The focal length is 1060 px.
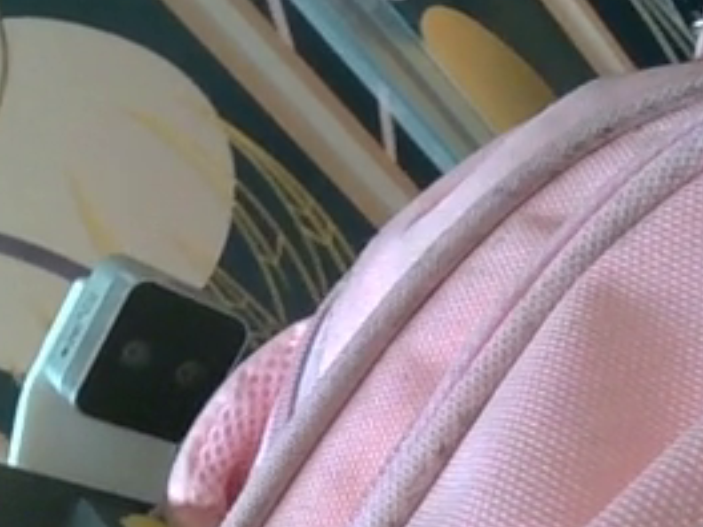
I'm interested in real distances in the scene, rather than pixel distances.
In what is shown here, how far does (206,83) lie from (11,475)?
0.544 metres

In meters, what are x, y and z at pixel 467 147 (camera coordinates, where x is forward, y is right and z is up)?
(0.813, 0.088, 0.086)

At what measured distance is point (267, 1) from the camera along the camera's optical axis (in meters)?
0.778

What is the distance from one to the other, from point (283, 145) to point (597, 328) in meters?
0.690

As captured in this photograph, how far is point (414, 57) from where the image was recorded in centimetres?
78.4

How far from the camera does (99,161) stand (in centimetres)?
76.3

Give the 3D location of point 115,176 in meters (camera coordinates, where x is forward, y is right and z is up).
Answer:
(0.769, -0.169, 0.060)

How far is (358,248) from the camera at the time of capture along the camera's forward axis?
82.8 cm

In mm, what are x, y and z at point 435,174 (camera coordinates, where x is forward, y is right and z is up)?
(835, 66, 68)

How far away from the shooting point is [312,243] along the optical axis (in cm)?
81.7

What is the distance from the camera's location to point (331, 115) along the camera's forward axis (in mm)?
805

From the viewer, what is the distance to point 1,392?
30.29 inches

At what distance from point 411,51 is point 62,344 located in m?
0.527

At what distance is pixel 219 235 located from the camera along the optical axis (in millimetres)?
797

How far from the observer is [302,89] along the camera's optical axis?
0.795 meters

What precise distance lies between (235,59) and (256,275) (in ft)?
0.518
